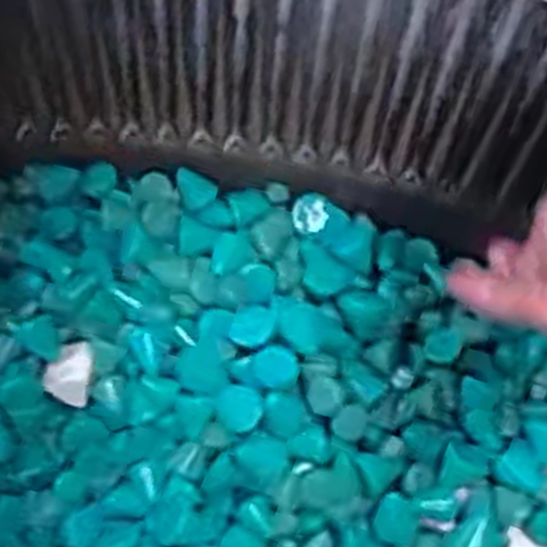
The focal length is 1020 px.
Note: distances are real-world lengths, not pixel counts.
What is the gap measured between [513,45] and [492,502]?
0.597 feet

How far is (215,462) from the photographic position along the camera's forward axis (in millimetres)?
423

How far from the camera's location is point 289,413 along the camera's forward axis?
1.401ft

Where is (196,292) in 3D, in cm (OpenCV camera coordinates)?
(-3.4, 0.8, 44.7)

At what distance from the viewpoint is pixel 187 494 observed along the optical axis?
1.380 ft

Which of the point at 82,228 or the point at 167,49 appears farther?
the point at 82,228

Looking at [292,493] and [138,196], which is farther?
[138,196]

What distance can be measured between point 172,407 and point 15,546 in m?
0.09

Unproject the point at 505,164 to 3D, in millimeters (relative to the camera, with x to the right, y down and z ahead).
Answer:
(93, -43, 433)

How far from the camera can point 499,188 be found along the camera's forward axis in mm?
447

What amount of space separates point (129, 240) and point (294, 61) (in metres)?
0.11

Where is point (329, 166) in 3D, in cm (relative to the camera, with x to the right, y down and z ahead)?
(2.4, -4.8, 47.1)

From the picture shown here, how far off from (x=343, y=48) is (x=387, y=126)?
0.155ft

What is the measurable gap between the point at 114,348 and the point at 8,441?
0.199 feet

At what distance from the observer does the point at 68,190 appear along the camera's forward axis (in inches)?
18.40

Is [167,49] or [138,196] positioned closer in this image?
[167,49]

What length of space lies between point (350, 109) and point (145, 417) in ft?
0.51

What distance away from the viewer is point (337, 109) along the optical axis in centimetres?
43.8

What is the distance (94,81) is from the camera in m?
0.44

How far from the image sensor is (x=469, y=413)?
0.44 m

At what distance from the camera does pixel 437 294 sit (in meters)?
0.46
